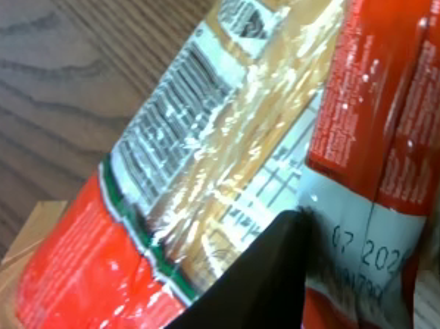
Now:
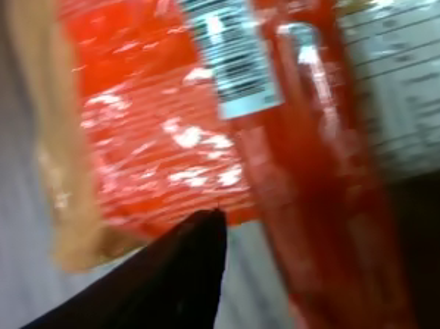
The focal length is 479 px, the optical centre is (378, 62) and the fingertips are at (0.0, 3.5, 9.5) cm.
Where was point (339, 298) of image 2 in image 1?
out of view
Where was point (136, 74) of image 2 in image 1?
out of view
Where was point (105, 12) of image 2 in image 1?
[57, 310]
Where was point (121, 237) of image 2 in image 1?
out of view
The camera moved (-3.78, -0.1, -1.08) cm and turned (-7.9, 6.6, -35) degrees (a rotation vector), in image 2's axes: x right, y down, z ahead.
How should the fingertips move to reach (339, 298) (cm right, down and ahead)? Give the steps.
Match in image 1: out of view, so can't triangulate
Depth ≈ 10.6 cm
Right of the camera = (x - centre x) * depth / focal length = (339 - 378) * 10.6 / 479 = -0.9 cm
Down from the camera = (y - centre y) * depth / focal length = (298 - 62) * 10.6 / 479 = 5.2 cm
Offset = (right, down, depth) - fingertips = (-0.9, 5.2, 10.6) - (0.0, 3.5, 9.5) = (-0.9, 1.7, 1.1) cm
If I closed now, would that point be between the fingertips? no
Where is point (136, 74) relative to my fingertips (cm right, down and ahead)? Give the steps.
Match in image 1: out of view, so can't triangulate
Depth ≈ 11.4 cm
Right of the camera = (x - centre x) * depth / focal length = (136 - 378) * 11.4 / 479 = -5.8 cm
Down from the camera = (y - centre y) * depth / focal length = (74 - 62) * 11.4 / 479 = 0.3 cm
Offset = (right, down, depth) - fingertips = (-5.8, 0.3, 11.4) - (0.0, 3.5, 9.5) = (-5.8, -3.2, 1.9) cm
If I closed now, would that point be between the fingertips? no
